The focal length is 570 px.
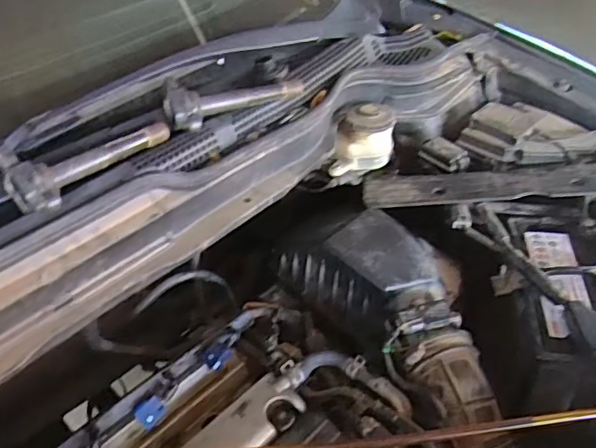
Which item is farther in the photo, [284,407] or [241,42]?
[241,42]

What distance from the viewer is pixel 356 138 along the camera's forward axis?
0.82 metres

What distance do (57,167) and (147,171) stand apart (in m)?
0.09

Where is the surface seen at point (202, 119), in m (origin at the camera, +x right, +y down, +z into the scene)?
(-0.110, -0.120, 0.654)

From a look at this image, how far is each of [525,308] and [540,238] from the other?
13.2 cm

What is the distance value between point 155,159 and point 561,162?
58.2cm

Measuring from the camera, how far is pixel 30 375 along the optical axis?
103.1cm

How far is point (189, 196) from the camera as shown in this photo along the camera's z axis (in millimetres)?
638

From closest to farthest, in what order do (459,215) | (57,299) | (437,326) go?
(57,299) → (437,326) → (459,215)

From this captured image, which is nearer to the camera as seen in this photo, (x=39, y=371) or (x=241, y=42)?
(x=241, y=42)

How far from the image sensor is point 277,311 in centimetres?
76.0

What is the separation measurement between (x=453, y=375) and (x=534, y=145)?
397 millimetres

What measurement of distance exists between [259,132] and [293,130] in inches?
1.89

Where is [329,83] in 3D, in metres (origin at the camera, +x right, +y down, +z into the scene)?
(0.044, -0.197, 0.793)

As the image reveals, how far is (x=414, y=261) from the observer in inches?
28.40

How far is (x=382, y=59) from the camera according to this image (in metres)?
0.90

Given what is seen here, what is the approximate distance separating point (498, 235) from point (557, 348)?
0.17 m

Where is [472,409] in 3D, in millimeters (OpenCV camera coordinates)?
(184, 195, 600)

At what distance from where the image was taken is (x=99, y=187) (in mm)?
589

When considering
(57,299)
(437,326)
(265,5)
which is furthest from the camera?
(265,5)

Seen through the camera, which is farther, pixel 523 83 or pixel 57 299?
pixel 523 83

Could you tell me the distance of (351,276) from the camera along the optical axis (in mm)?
727

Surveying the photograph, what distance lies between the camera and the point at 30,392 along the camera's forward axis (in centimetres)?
104.4
